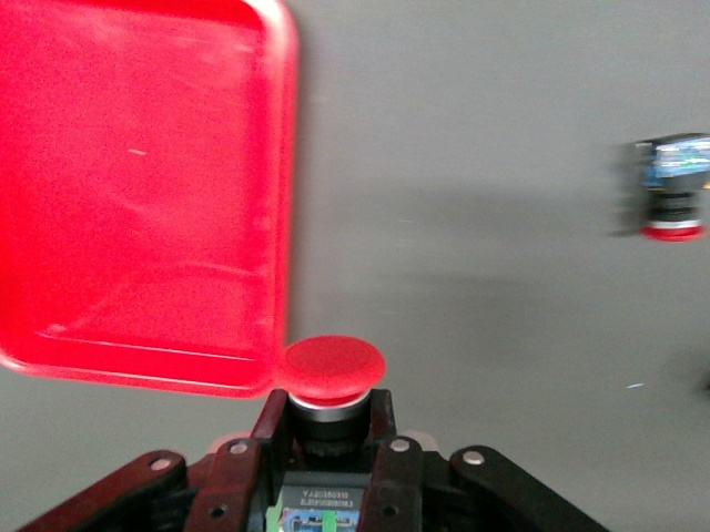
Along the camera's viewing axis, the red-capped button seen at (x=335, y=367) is 14.5 cm out.
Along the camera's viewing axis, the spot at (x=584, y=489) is 47.0 cm out.
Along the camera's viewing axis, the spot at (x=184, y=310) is 39.3 cm out.
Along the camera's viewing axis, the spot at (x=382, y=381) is 41.9 cm out.
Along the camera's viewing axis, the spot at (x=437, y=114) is 31.8 cm out.
